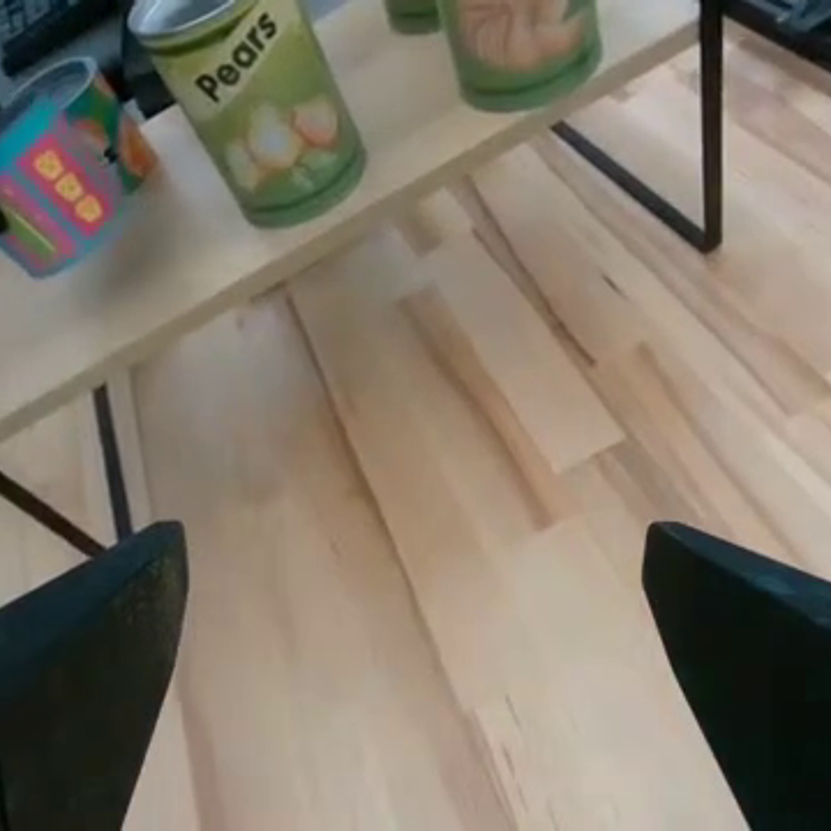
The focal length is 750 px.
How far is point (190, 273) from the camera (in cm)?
36.1
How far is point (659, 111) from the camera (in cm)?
53.1
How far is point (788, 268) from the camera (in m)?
0.417
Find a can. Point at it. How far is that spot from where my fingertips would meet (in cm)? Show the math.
Where the fingertips would meet: pixel (429, 549), depth ~ 10.9 cm
Can: pixel (236, 49), depth ~ 28.8 cm
Forward = object depth - fingertip depth = 28.8 - 10.9 = 17.9 cm
Right of the fingertips ~ -5.7 cm
Down from the fingertips ~ -16.1 cm
Total distance = sqrt(forward**2 + right**2 + down**2) = sqrt(17.9**2 + (-5.7)**2 + (-16.1)**2) = 24.7 cm
